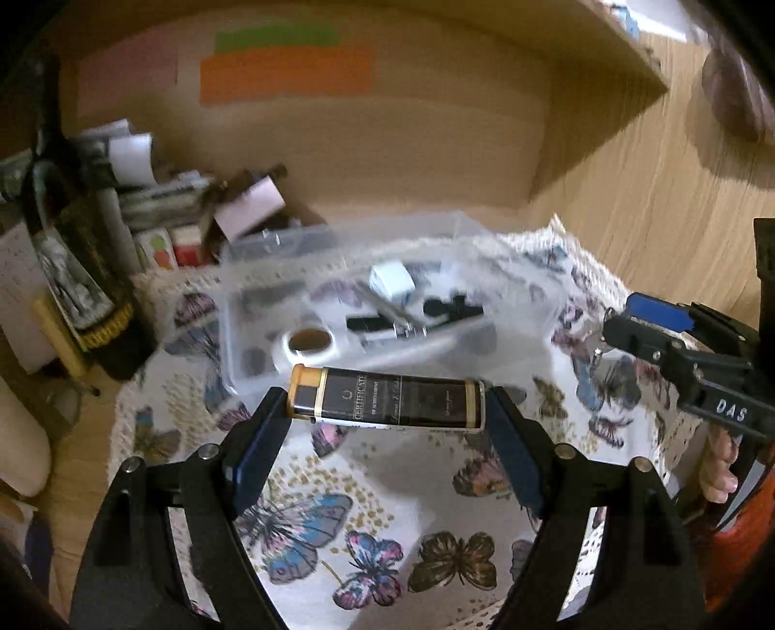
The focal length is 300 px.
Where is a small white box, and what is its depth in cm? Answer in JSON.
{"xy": [392, 282], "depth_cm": 27.2}
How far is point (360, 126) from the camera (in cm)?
31.3
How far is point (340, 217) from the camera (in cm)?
38.4
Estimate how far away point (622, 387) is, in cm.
22.2
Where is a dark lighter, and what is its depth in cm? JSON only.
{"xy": [387, 398], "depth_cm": 11.1}
